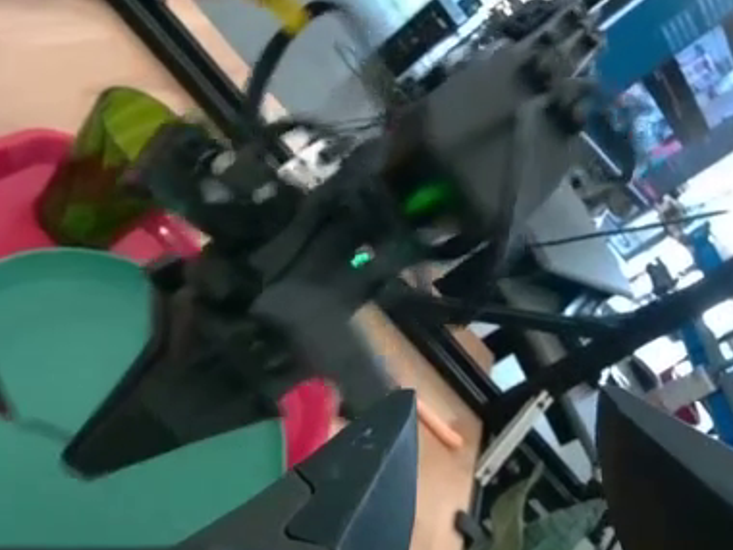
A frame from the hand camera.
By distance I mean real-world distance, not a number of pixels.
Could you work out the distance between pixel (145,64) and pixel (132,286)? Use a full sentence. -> The actual distance between pixel (145,64) and pixel (132,286) is close to 33.3 cm.
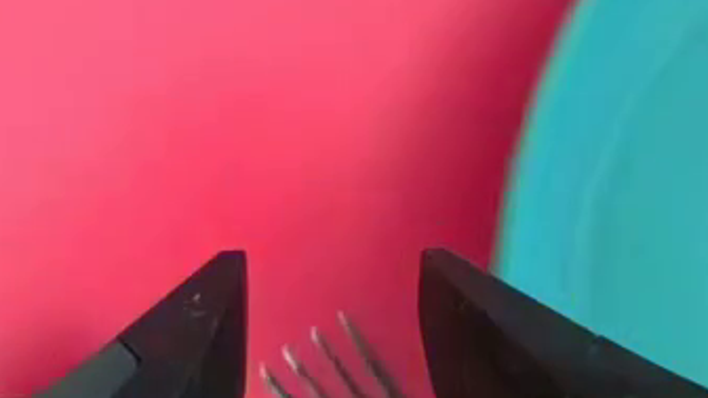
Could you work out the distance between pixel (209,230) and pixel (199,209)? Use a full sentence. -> The actual distance between pixel (209,230) and pixel (199,209) is close to 0.5 cm.
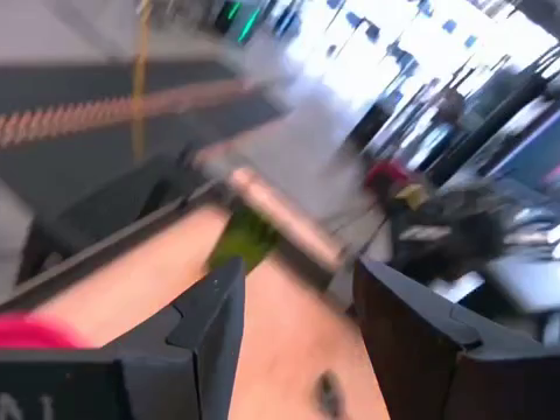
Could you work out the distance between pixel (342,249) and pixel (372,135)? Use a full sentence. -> The actual distance between pixel (342,249) and pixel (372,135) is close to 320.1 cm.
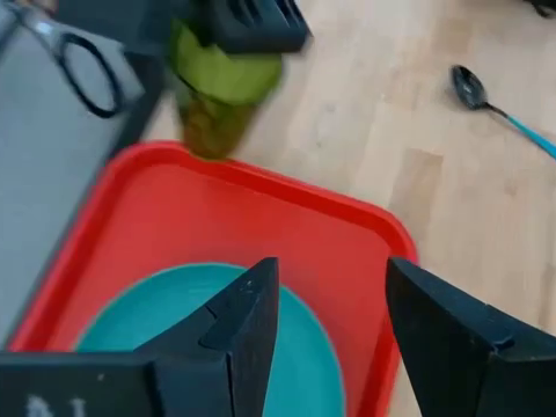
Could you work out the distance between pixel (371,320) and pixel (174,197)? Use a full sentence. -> The actual distance between pixel (371,320) and pixel (174,197) is close to 24.8 cm.
